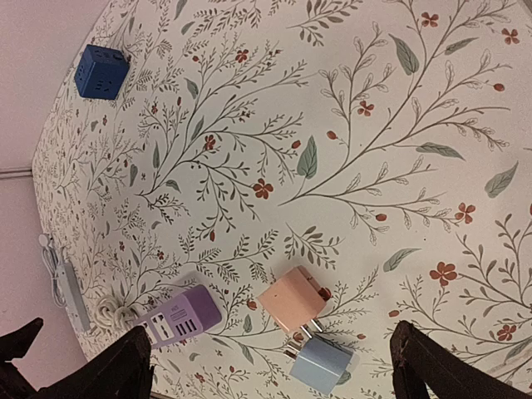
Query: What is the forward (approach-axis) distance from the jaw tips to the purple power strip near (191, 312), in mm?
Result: 137 millimeters
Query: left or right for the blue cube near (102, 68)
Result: left
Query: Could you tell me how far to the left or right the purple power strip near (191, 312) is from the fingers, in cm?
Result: 8.0 centimeters left
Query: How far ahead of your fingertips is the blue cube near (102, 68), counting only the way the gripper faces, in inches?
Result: 11.5 inches
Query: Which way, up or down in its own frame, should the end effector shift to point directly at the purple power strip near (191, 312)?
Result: down
